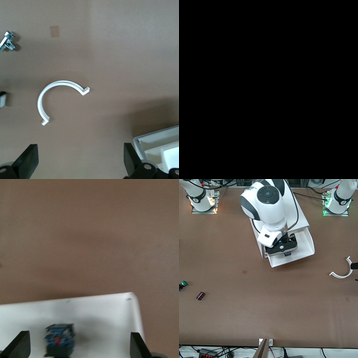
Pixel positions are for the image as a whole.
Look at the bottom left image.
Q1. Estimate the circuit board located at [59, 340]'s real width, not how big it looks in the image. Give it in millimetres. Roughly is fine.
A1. 42 mm

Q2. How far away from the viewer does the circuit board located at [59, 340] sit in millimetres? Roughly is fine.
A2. 246 mm

